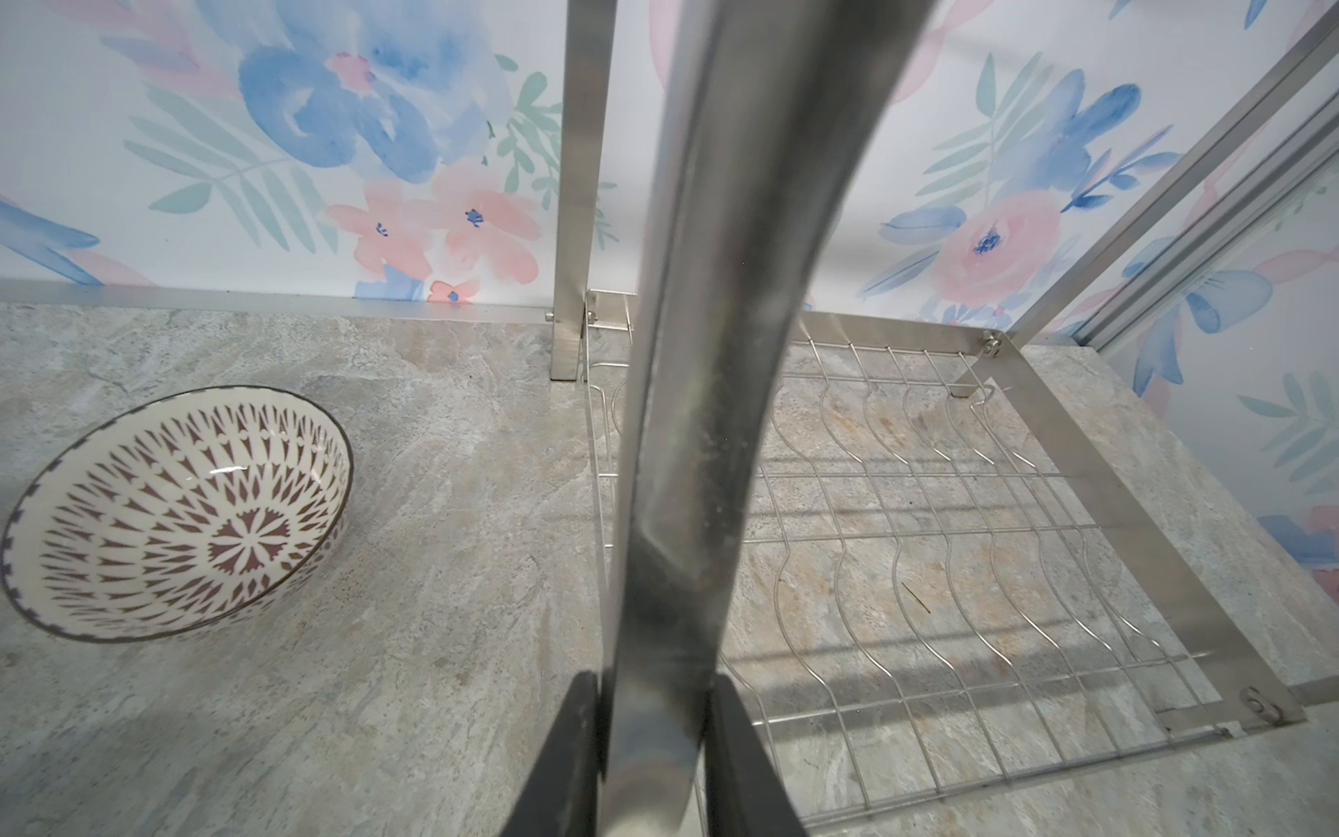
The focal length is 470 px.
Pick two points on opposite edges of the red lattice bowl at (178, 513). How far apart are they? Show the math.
True size: about 9.9 cm
Edge pixels: (136, 408), (214, 622)
Size in the image = sqrt((214 - 136)^2 + (622 - 408)^2) = 228 px
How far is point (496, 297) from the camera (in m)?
0.409
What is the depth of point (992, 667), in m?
0.301
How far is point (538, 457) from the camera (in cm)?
31.5
